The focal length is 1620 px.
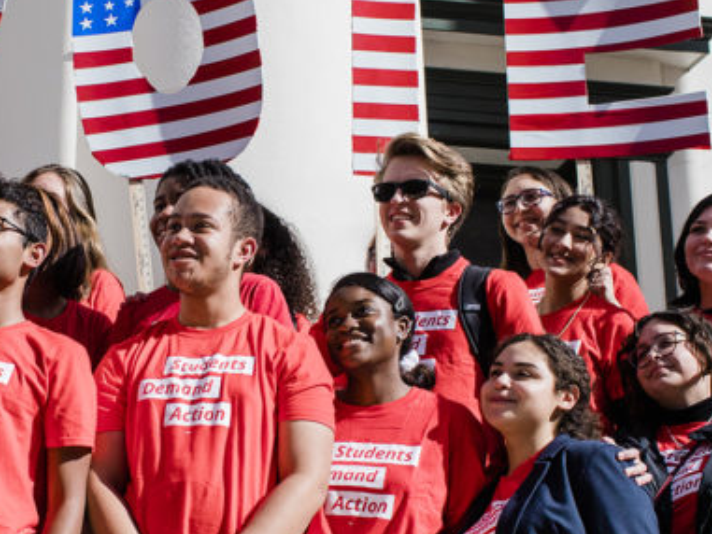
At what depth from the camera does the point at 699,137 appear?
229 inches

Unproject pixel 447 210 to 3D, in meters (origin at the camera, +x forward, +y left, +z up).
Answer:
(4.98, -0.27, 0.17)

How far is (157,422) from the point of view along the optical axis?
3.80 meters

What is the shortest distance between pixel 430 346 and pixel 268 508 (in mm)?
1168

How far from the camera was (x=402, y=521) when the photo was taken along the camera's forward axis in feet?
13.2

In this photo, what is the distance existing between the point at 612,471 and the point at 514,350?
1.37ft

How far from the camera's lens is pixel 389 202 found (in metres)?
4.93

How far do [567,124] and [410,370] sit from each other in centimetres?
201

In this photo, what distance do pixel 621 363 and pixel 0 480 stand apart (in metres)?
1.87

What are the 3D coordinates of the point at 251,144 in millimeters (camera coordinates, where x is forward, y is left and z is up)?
(6083, 393, 458)

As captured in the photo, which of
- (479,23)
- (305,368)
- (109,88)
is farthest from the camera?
(479,23)

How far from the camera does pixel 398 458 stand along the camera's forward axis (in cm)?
413

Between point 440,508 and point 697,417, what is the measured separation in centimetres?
81

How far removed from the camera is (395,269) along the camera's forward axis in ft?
16.4

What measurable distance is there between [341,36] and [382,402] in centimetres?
236

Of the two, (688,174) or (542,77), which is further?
(688,174)

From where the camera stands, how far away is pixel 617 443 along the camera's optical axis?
14.7 ft

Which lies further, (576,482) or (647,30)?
(647,30)

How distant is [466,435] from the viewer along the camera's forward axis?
4263mm

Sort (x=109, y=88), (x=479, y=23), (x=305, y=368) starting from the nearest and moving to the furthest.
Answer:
(x=305, y=368)
(x=109, y=88)
(x=479, y=23)

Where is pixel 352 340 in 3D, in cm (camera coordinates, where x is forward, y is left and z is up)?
(422, 1, -19)

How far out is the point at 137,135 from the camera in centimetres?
583

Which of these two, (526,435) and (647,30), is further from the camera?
(647,30)
